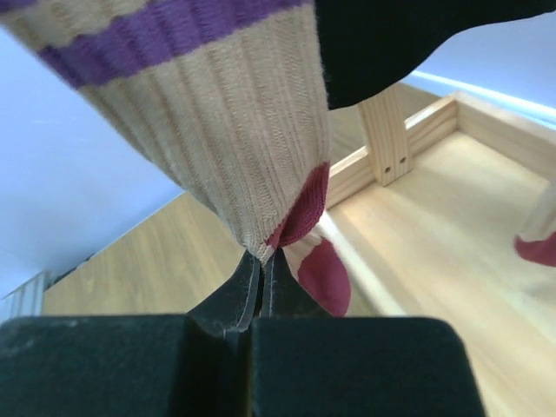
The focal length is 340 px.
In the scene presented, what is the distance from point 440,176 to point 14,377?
0.44 metres

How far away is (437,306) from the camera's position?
315 millimetres

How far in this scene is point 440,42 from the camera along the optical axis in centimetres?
27.6

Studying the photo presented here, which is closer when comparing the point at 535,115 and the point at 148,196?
the point at 535,115

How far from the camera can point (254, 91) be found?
81 millimetres

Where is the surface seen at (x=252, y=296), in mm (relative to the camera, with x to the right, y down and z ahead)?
(-7, 23, 91)

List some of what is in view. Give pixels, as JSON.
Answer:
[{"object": "hanging tan sock", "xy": [217, 113]}]

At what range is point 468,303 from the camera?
30.5cm

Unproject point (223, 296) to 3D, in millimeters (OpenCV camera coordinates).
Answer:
(-15, 23, 91)

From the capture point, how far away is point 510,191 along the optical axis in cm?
35.7

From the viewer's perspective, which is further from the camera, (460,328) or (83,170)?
(83,170)

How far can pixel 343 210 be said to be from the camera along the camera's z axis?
43.2cm

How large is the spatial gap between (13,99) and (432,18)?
0.54m

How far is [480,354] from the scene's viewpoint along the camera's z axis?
277 millimetres

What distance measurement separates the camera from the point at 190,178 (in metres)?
0.09

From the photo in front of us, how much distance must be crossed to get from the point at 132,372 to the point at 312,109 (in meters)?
0.07

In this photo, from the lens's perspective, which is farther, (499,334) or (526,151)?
(526,151)

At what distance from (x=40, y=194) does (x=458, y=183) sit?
628 mm
